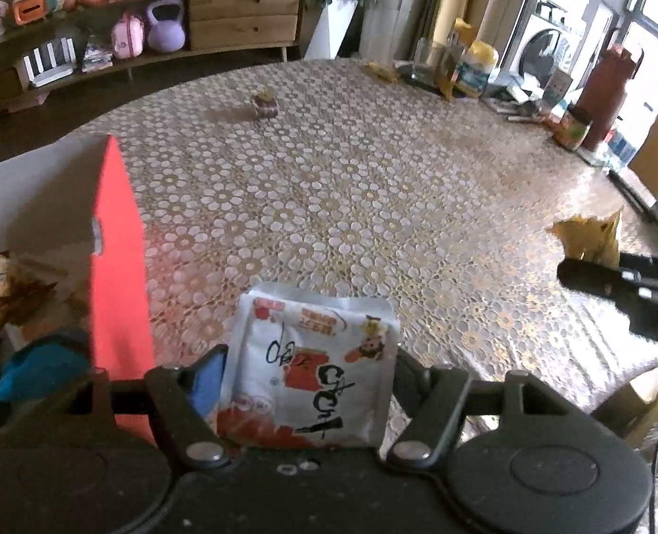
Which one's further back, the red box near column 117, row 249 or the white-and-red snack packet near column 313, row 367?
red box
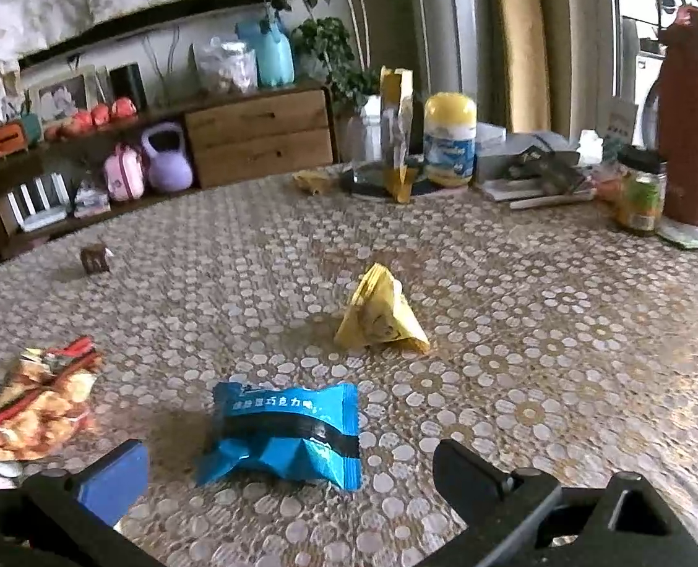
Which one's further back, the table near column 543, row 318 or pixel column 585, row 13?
pixel column 585, row 13
